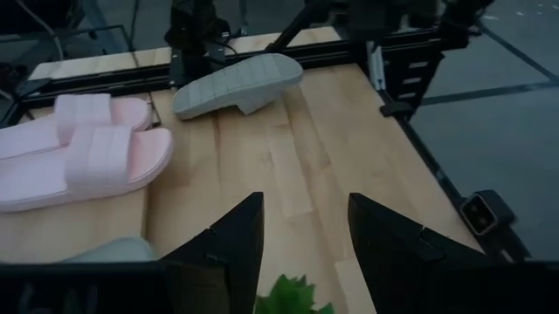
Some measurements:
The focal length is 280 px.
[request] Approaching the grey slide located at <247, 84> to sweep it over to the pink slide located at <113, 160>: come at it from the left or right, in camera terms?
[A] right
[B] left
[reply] [A] right
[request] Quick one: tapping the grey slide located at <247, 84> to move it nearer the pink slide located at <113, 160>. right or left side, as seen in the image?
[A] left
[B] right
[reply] [B] right
